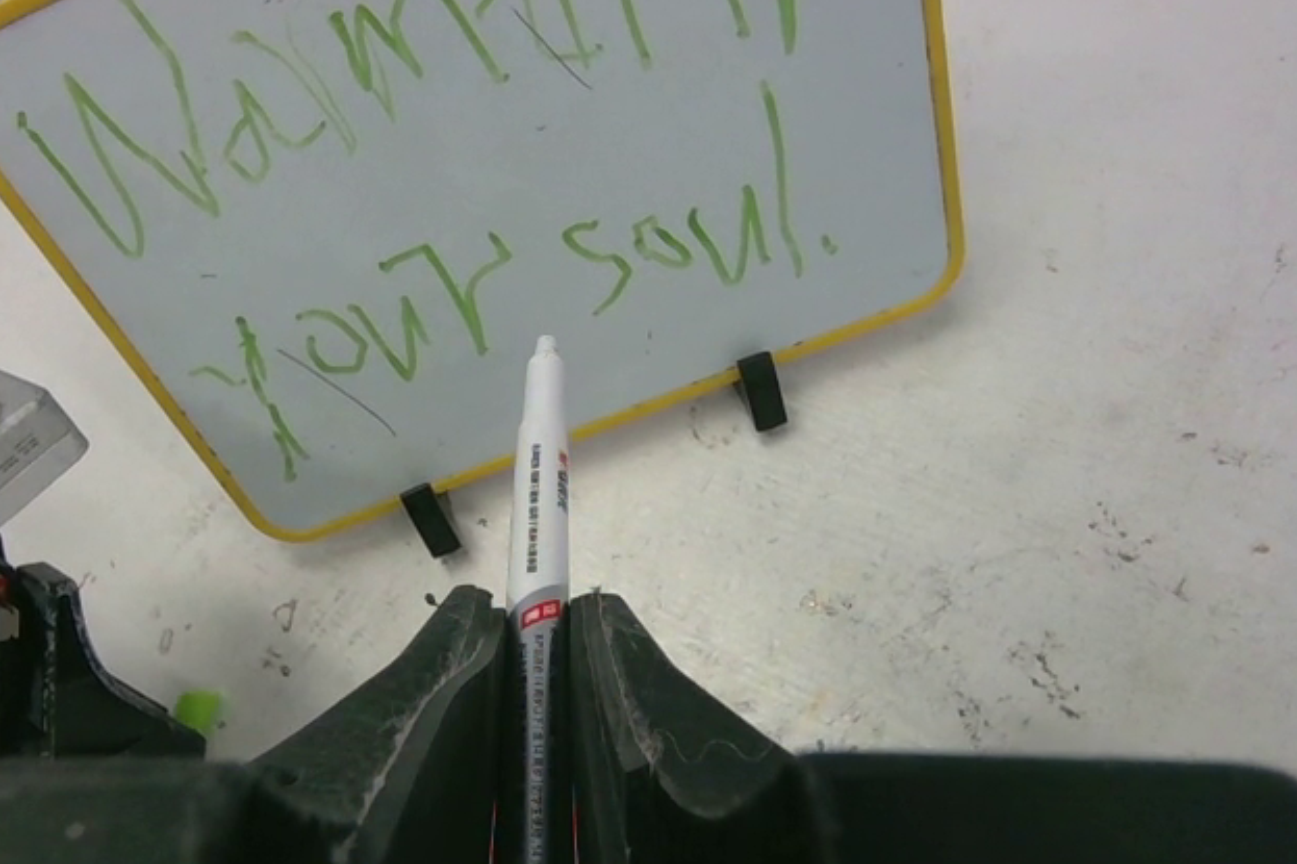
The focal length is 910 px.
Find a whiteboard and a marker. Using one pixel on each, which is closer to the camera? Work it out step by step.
Whiteboard: at (354, 188), depth ~ 29.7 cm
Marker: at (531, 829), depth ~ 10.5 cm
Compare the depths: 10.5 < 29.7
Closer: marker
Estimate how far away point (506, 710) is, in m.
0.119
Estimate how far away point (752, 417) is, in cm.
37.0
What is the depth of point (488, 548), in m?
0.377
